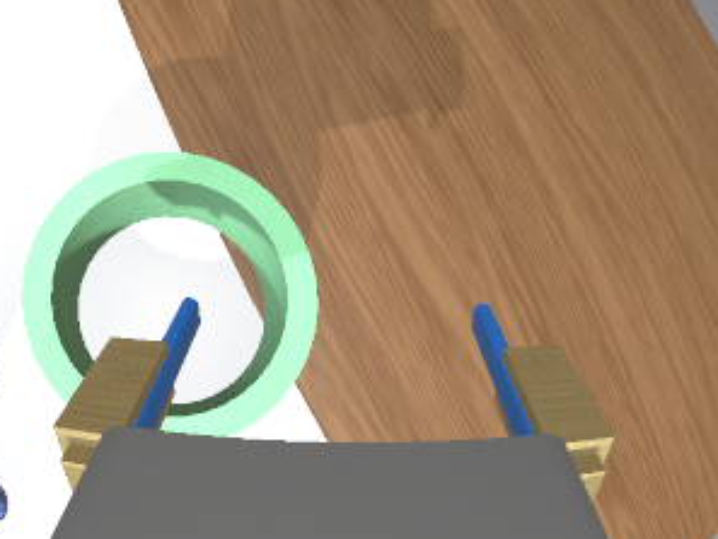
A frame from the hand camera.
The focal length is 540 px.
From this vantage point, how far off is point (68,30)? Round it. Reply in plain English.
That's 8 inches.

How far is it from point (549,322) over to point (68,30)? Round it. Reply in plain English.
Estimated: 11 inches.

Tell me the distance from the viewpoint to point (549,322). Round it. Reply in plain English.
It's 10 inches away.

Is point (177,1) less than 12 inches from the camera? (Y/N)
Y

